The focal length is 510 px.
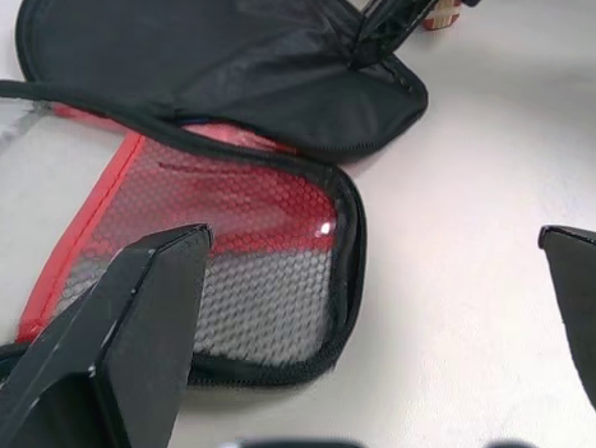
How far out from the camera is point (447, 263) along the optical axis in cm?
20.5

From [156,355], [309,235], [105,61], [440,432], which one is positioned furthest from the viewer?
[105,61]

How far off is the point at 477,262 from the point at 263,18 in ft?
0.694

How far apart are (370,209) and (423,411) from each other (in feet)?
0.294

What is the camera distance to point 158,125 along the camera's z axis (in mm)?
246

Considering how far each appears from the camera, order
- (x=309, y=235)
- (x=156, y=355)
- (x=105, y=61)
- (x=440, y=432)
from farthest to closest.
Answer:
(x=105, y=61) > (x=309, y=235) > (x=440, y=432) > (x=156, y=355)

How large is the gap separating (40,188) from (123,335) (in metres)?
0.199

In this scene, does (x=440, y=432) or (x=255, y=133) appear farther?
(x=255, y=133)

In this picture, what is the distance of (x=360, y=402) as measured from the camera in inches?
6.68

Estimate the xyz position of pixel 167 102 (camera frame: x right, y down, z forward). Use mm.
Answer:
(-70, -66, 274)

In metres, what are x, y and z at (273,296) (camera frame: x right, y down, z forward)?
(-0.009, 0.028, 0.197)

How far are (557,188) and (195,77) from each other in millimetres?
201

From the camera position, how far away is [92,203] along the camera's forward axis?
228 millimetres

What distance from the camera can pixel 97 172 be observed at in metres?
0.243

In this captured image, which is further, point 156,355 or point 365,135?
point 365,135

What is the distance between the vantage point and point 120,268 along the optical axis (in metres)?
0.078

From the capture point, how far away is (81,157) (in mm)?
251

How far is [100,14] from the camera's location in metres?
0.313

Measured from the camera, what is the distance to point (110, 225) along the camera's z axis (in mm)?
219

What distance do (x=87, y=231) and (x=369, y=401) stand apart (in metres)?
0.134

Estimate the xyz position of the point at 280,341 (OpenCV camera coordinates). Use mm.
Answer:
(-6, 42, 184)

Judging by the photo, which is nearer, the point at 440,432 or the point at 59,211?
the point at 440,432

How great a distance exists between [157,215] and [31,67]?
0.142m
